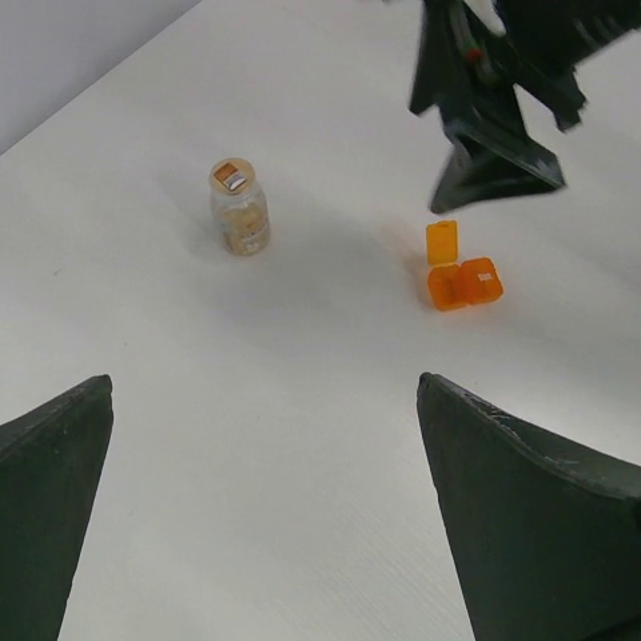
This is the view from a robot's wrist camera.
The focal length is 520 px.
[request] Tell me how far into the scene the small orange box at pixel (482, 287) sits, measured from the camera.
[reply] 46.6 cm, roughly.
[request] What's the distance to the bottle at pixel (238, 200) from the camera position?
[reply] Close to 45.0 cm.
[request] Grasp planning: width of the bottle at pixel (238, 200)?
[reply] About 4.9 cm, judging by the image.
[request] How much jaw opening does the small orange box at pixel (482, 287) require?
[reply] Roughly 3.4 cm.
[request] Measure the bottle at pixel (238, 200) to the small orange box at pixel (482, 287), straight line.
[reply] Just about 23.0 cm.
